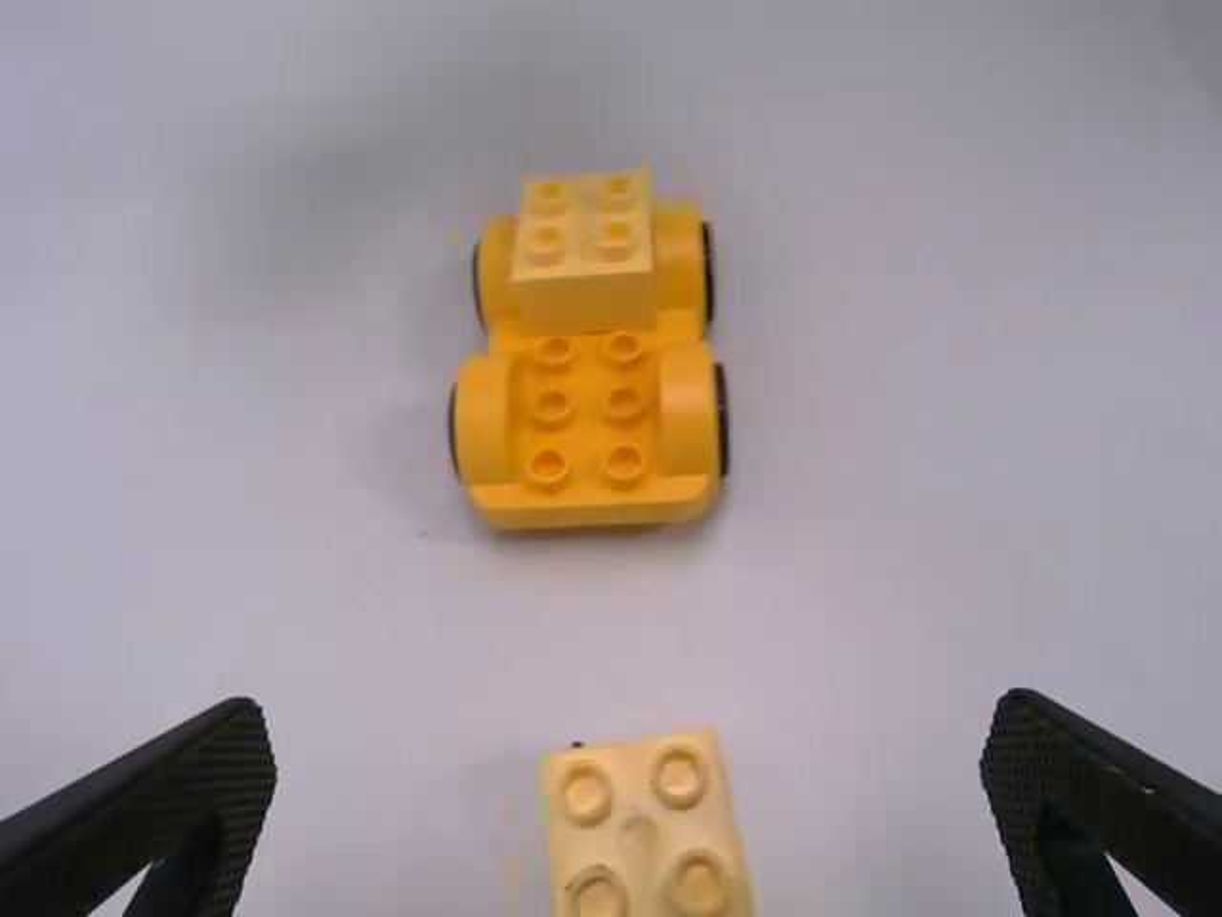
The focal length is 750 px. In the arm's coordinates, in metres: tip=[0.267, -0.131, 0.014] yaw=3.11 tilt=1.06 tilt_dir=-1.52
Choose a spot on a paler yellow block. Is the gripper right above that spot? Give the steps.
Paler yellow block: pixel (642, 835)
Spot straight below the gripper: (661, 789)
Offset right in the image ≈ -0.003 m
Offset up in the image ≈ -0.007 m
Image right, in the arm's axes = (cos(yaw), sin(yaw)) = (cos(3.11), sin(3.11)) = (-1.000, 0.032)
Image up, in the arm's axes = (-sin(yaw), cos(yaw)) = (-0.032, -1.000)
Move = offset right * image right + offset up * image up = -0.003 * (-1.000, 0.032) + (-0.007) * (-0.032, -1.000) = (0.003, 0.007) m
Target = tip + move = (0.267, -0.131) + (0.003, 0.007) = (0.270, -0.124) m
Length of the move = sqrt(0.003^2 + 0.007^2) = 0.008 m
Lined up (within 0.02 m)? 0.008 < 0.02, so yes
